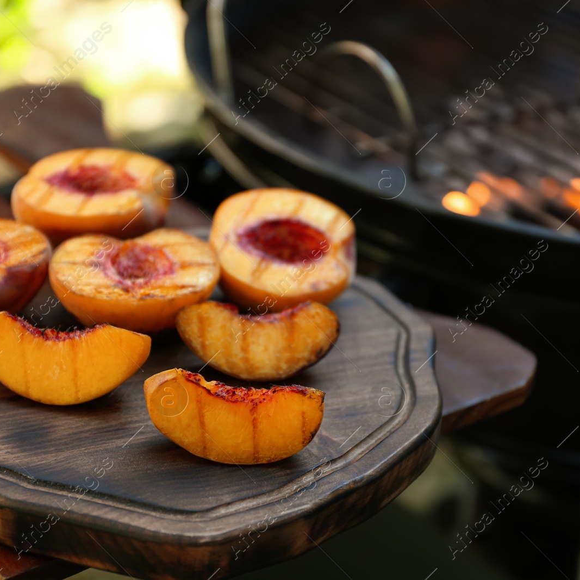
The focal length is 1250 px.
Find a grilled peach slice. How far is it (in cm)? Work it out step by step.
Pixel: (232, 417)
Edge pixels: (147, 405), (317, 430)
Apparent size = √((317 − 147)² + (430 − 405)²) = 172 px
Actual size ≈ 6.4 cm
Distance from the camera = focal length × actual size ÷ apparent size = 1250 × 6.4 ÷ 172 = 46.5 cm
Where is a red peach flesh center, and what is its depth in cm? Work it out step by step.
Pixel: (92, 180)
Edge pixels: (46, 179), (136, 181)
Apparent size = √((136 − 46)² + (181 − 179)²) = 90 px
Actual size ≈ 4.2 cm
Distance from the camera = focal length × actual size ÷ apparent size = 1250 × 4.2 ÷ 90 = 58.3 cm
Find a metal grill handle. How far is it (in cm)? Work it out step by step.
Pixel: (390, 83)
Edge pixels: (349, 40), (417, 178)
Apparent size = √((417 − 349)² + (178 − 40)²) = 154 px
Actual size ≈ 7.7 cm
Distance from the camera = focal length × actual size ÷ apparent size = 1250 × 7.7 ÷ 154 = 62.5 cm
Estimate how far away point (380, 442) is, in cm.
47.8
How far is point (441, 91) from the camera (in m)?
0.784
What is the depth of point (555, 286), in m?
0.590
